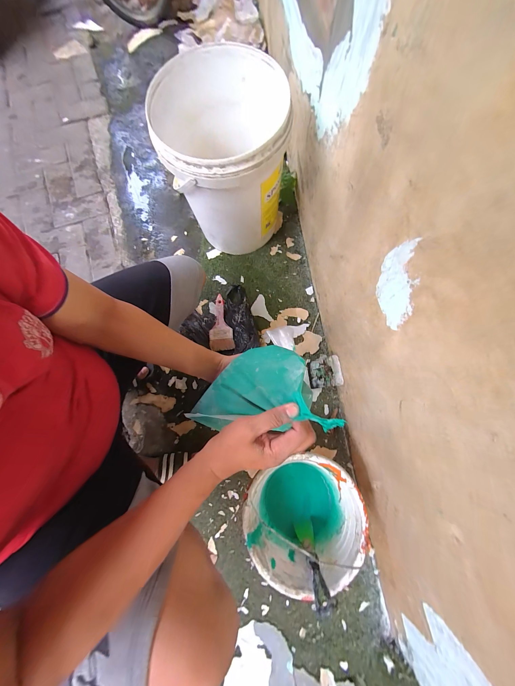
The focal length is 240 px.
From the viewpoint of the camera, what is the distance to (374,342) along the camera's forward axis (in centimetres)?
44.1

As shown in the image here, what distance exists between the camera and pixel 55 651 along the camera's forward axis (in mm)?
197

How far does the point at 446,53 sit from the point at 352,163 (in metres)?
0.203

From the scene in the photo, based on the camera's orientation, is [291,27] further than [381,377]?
Yes

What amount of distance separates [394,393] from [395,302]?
0.154 metres

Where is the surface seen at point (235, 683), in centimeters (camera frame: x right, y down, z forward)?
(-4.8, 75.6, 52.2)

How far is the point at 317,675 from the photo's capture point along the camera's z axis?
1.703 ft

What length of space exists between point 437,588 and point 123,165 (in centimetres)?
161.0

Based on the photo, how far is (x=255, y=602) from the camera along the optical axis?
55.9cm

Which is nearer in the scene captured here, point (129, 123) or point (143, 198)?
point (143, 198)

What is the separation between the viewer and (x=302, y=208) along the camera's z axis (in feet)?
2.551

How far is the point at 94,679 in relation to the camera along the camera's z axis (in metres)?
0.251

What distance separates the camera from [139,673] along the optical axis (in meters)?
0.245

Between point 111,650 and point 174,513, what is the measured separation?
157 millimetres

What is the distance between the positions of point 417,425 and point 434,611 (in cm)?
31.0

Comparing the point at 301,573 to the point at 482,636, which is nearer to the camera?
the point at 482,636

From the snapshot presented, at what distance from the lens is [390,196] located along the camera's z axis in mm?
347

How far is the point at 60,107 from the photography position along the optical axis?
124.1cm

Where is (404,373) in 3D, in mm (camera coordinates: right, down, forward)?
(228, 48, 364)

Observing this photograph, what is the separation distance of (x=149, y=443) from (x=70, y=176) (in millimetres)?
1203

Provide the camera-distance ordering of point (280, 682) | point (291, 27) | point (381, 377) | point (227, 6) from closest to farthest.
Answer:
point (381, 377)
point (280, 682)
point (291, 27)
point (227, 6)

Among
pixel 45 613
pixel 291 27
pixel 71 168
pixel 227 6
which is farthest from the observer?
pixel 227 6

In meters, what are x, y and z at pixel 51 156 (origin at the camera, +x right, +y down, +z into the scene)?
(-0.962, -0.870, 1.099)
